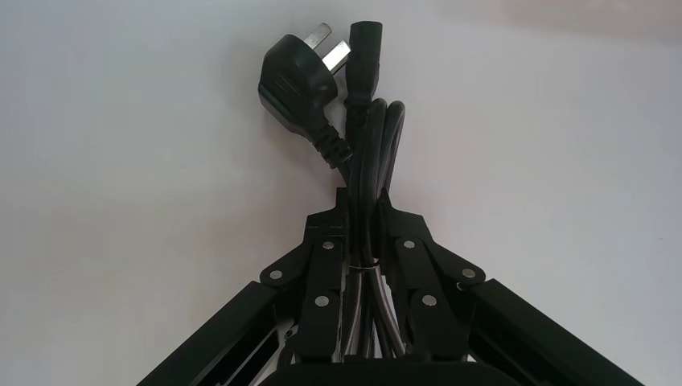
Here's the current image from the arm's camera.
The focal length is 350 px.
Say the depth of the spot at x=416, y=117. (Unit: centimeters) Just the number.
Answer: 18.5
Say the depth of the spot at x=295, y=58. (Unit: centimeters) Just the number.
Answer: 15.3
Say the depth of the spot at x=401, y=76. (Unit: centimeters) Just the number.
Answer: 18.3
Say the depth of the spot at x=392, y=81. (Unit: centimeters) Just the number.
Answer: 18.3
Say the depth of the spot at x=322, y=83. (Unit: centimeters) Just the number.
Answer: 15.5
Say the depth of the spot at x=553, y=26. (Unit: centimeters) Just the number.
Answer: 19.0
